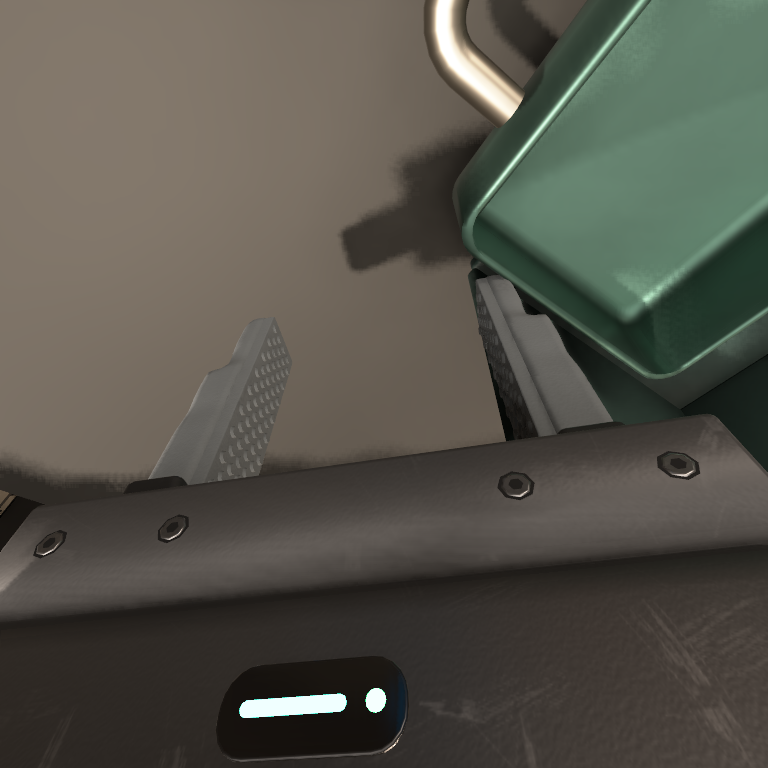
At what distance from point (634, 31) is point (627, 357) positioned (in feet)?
0.32

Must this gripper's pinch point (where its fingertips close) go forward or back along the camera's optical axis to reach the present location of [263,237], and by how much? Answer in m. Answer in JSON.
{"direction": "forward", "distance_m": 0.042}

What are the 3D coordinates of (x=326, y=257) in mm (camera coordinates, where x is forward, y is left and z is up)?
(198, 26, 58)

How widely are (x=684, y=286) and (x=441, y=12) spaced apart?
0.438 ft

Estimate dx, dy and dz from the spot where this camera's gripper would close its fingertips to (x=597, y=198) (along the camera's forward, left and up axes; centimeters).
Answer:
(0.3, -7.7, 4.4)

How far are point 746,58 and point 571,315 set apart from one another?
0.09 metres

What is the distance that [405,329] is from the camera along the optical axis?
22.2 cm

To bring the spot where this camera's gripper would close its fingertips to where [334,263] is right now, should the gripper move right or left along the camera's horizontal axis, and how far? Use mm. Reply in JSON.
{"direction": "left", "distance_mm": 21}

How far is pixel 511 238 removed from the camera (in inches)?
6.38

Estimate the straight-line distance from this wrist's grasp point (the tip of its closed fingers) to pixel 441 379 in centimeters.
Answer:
9.9

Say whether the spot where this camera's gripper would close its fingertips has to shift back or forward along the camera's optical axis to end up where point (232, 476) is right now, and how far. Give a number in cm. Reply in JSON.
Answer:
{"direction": "back", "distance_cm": 4.8}

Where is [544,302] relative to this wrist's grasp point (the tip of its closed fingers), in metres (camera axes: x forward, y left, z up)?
(-0.011, -0.054, 0.005)

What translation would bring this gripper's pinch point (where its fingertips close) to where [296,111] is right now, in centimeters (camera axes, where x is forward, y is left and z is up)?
(1.1, 3.0, 8.0)

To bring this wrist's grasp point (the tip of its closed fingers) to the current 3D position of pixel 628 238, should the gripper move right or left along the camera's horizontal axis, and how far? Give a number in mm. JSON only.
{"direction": "right", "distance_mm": 93}

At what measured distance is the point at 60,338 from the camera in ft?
0.77

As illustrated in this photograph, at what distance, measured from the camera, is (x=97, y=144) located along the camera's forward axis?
0.17m

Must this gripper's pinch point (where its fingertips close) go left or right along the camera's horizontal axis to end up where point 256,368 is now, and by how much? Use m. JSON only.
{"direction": "left", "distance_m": 0.035}

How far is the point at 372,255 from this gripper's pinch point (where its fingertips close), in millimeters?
59

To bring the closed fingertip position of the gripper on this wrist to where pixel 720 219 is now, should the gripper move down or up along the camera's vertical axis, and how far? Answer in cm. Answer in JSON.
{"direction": "up", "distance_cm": 3.8}

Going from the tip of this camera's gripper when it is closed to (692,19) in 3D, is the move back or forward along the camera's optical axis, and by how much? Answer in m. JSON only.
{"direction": "back", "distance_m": 0.029}
